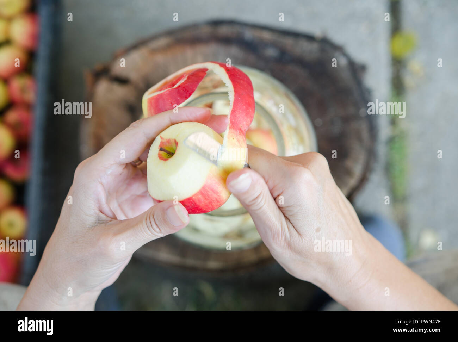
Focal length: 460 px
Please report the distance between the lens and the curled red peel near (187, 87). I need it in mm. 399 millimeters
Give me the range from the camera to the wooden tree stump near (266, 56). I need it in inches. 20.9 inches
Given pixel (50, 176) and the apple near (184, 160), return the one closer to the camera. the apple near (184, 160)
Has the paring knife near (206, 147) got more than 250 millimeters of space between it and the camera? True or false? true
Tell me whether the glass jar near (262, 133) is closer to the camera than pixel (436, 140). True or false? true
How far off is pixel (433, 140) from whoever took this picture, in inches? 28.8 inches
